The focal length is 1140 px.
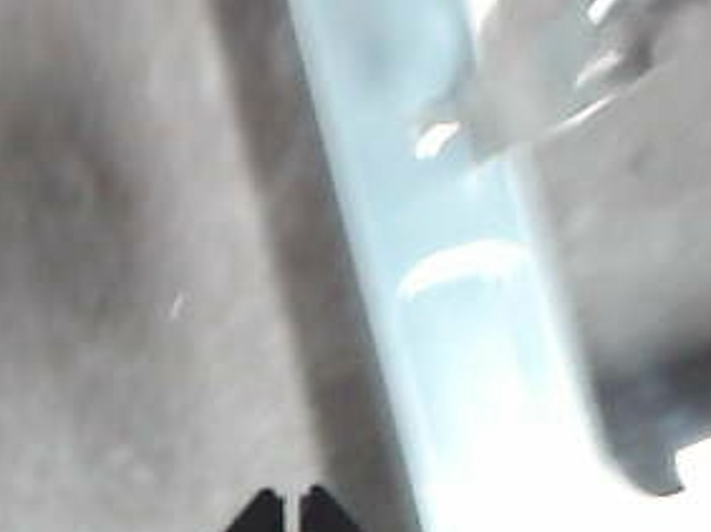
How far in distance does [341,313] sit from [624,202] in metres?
0.07

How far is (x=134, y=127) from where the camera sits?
200mm

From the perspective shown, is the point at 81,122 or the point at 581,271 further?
the point at 581,271

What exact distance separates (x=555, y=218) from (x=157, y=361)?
8.9 cm

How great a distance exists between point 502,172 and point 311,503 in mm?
82

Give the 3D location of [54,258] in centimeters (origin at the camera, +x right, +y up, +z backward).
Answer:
(-5.1, 0.1, -19.1)

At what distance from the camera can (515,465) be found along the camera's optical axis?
17.6 centimetres

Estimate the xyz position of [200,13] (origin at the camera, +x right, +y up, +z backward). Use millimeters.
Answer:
(-28, 46, -208)

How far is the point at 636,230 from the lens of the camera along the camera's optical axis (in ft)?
0.80

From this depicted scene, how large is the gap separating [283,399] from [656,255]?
0.09m

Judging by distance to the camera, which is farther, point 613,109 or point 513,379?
point 613,109

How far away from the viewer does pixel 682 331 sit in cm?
24.6

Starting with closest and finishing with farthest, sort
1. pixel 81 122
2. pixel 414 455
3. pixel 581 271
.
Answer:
pixel 414 455, pixel 81 122, pixel 581 271

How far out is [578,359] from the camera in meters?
0.23

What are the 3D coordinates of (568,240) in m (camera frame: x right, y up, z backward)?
(0.044, 0.005, -0.237)

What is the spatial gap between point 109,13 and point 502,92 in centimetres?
7.1

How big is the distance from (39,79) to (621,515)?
4.72 inches

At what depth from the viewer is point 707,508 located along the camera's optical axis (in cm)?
19.1

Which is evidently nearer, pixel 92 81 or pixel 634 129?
pixel 92 81

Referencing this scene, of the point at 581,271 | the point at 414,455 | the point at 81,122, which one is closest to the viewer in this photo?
the point at 414,455

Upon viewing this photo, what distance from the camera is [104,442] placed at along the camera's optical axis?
0.627ft

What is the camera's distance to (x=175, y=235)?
7.90 inches

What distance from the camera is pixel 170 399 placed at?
197 mm
